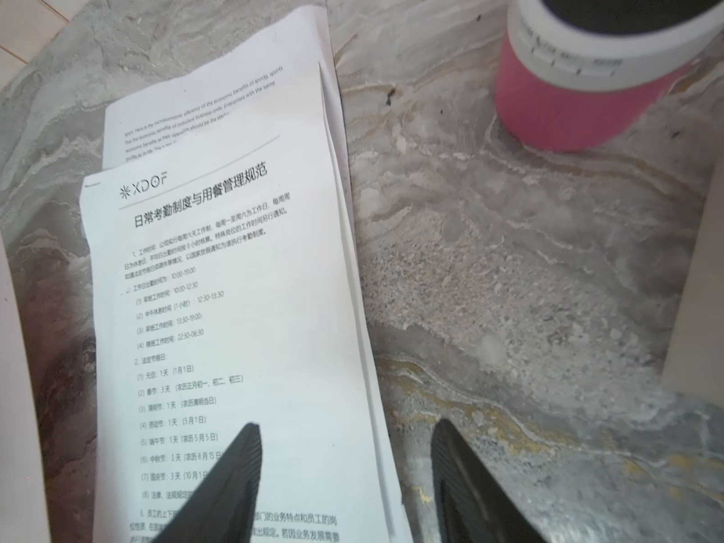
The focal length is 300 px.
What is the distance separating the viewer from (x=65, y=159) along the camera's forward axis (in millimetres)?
256

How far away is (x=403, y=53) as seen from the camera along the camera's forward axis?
0.171 m

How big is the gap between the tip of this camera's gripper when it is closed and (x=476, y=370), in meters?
0.077

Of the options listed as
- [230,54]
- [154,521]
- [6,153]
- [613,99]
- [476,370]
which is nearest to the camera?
[613,99]

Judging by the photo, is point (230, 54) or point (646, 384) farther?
point (230, 54)

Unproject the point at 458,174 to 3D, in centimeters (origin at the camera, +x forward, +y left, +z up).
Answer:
(15.5, -4.7, 4.5)

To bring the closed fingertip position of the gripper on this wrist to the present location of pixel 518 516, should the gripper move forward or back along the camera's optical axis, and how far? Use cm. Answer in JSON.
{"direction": "back", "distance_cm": 3.2}

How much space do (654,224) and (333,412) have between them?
6.32 inches

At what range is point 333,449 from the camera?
6.13 inches

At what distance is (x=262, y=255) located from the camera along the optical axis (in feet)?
0.595

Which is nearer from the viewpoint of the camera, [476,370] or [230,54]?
[476,370]

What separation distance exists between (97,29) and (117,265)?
0.224m

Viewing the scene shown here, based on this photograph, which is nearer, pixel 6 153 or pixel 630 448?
pixel 630 448

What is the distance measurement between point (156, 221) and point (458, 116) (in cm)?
21.0

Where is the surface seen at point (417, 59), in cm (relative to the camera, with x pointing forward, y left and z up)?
(16.8, -3.0, 10.9)

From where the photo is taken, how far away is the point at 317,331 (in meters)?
0.165

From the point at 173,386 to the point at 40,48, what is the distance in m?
0.421

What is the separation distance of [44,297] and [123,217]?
0.357ft

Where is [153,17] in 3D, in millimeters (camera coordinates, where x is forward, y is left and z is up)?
(240, 177, 202)

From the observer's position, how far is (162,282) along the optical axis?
7.98 inches

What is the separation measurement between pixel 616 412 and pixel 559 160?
0.100 meters

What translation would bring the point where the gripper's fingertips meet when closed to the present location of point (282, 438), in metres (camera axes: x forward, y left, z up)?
(0.070, 0.036, -0.037)

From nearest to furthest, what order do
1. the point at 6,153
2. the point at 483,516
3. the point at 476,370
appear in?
the point at 483,516 < the point at 476,370 < the point at 6,153

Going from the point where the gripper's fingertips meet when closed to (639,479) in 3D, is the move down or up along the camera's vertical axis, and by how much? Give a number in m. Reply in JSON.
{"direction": "down", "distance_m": 0.024}

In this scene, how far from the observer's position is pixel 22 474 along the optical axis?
0.179 meters

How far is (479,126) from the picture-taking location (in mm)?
155

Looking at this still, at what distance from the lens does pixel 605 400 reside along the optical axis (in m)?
0.129
